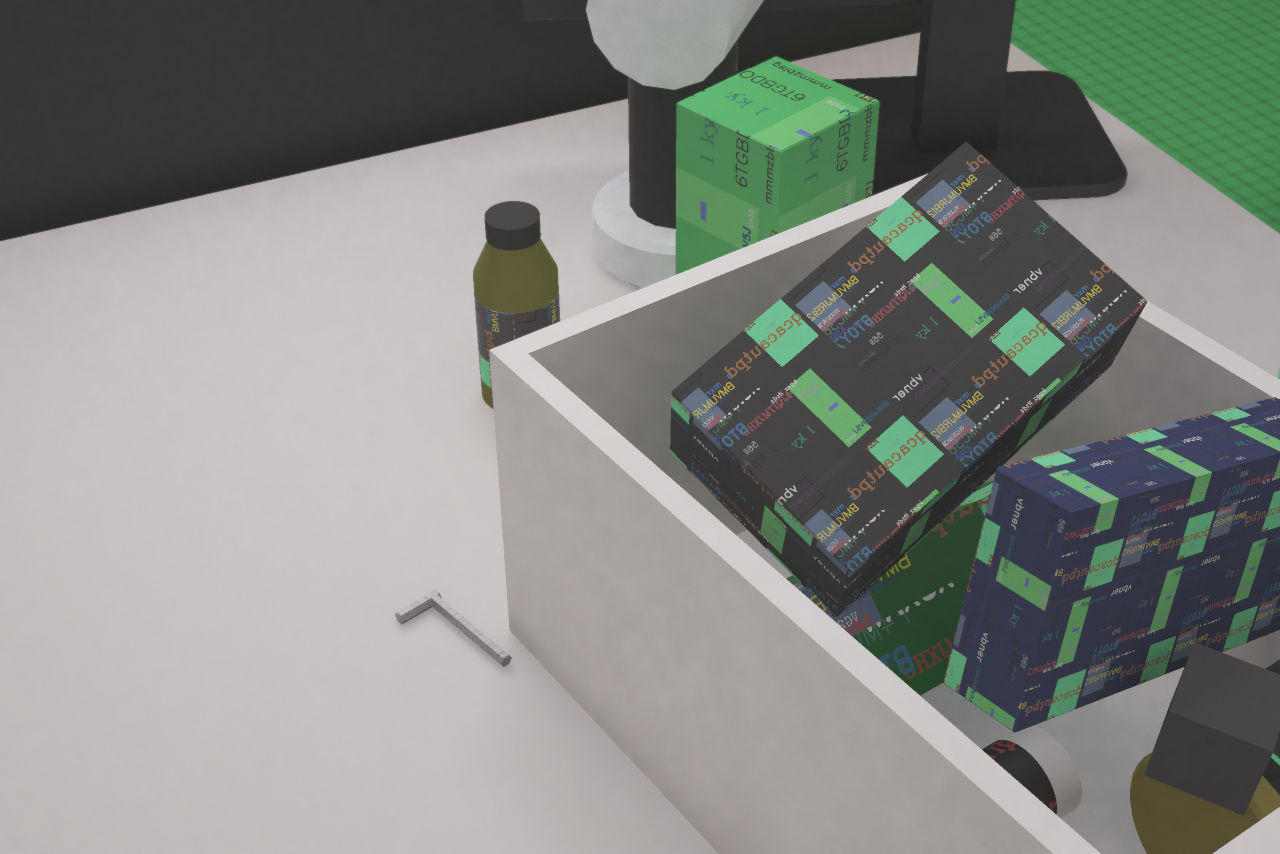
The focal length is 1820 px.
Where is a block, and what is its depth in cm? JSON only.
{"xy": [1218, 729], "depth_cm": 66.9}
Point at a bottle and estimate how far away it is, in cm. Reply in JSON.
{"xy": [512, 282], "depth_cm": 98.2}
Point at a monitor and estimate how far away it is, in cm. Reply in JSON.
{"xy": [966, 103], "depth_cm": 122.7}
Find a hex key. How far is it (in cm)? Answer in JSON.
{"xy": [456, 621], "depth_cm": 89.5}
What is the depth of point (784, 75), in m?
0.95
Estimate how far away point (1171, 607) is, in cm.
70.2
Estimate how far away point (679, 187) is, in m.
0.96
